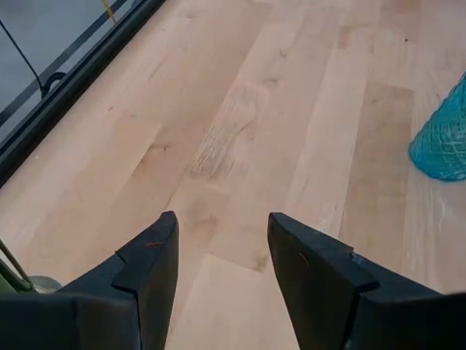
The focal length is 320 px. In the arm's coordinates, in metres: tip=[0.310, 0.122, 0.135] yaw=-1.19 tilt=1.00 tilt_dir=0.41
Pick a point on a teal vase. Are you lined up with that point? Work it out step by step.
Teal vase: pixel (459, 139)
Where the gripper would land if lowered straight down: (221, 327)
Error right in the picture ~ 0.189 m
Error up in the picture ~ 0.116 m
Picture right, in the arm's axes = (cos(yaw), sin(yaw)) = (cos(-1.19), sin(-1.19)) = (0.372, -0.928)
Picture up, in the arm's axes = (-sin(yaw), cos(yaw)) = (0.928, 0.372)
Move = error right * picture right + error up * picture up = 0.189 * (0.372, -0.928) + 0.116 * (0.928, 0.372) = (0.178, -0.132) m
Target = tip + move = (0.310, 0.122) + (0.178, -0.132) = (0.488, -0.010) m
Length of the move = sqrt(0.178**2 + (-0.132)**2) = 0.222 m
Lined up (within 0.02 m)? 0.222 >= 0.02, so no
